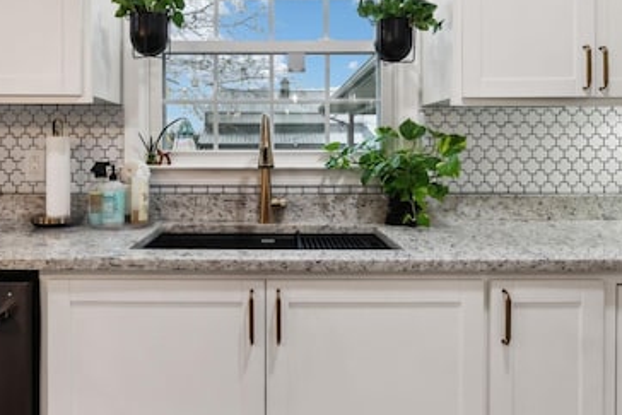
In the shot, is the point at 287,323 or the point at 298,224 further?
the point at 298,224

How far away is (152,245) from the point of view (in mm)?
1783

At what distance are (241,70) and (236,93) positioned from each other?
0.10 metres

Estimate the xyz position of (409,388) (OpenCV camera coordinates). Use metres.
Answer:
(0.25, 0.47, 1.45)

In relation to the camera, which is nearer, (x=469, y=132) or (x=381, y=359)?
(x=381, y=359)

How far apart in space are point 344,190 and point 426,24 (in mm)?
680

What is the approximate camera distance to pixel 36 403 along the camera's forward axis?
1347mm

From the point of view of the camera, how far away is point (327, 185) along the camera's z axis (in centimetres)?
214

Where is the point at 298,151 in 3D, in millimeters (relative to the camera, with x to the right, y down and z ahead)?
(-59, -233, 2183)

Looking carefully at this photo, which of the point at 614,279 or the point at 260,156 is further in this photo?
the point at 260,156

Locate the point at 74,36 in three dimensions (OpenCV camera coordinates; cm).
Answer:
(-76, -55, 162)

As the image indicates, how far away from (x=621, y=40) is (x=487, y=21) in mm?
437

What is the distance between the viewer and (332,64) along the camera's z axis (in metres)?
2.23

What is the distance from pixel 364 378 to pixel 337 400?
91 mm

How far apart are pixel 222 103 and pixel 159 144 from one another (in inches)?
12.5

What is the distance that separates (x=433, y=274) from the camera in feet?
4.74

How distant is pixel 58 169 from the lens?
5.75 feet

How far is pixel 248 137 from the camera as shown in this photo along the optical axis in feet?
7.31

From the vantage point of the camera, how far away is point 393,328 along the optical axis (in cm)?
144

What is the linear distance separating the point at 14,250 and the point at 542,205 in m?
1.86

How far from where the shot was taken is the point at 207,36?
7.09 ft
